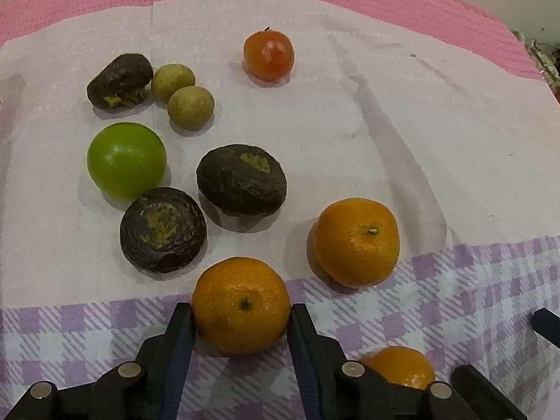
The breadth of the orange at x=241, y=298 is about 3.7 cm.
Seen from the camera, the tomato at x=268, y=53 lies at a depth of 15.8 cm.
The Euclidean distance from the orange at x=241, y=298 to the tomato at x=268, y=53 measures 14.2 cm.
